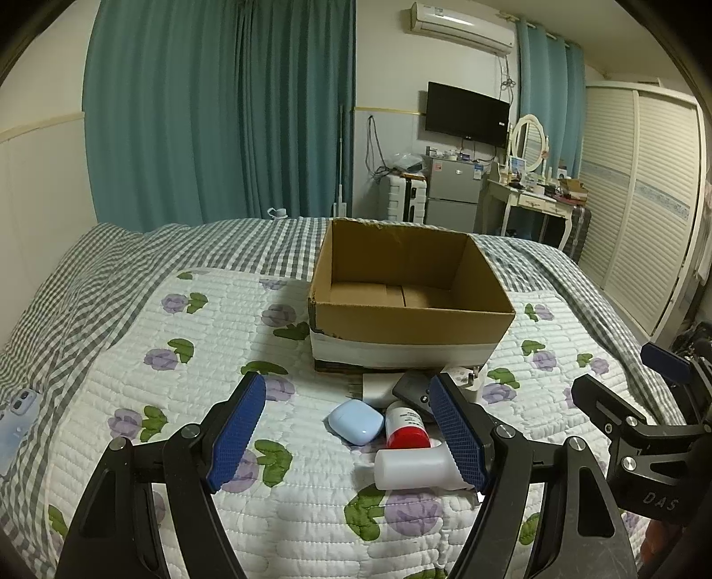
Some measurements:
| white flowered quilt in frame | Yes |
| straight-line distance the pale blue earbud case @ (356, 421) to the point at (327, 83) (centimeters) | 233.9 |
| can see the white charger | Yes |
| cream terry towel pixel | Cream terry towel not found |
